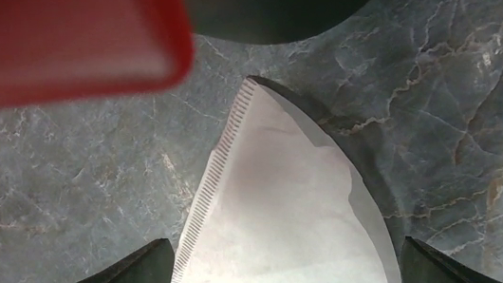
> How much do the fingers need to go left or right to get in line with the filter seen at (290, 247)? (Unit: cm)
right by 0.2
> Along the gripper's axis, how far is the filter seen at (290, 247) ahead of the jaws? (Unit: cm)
1.0
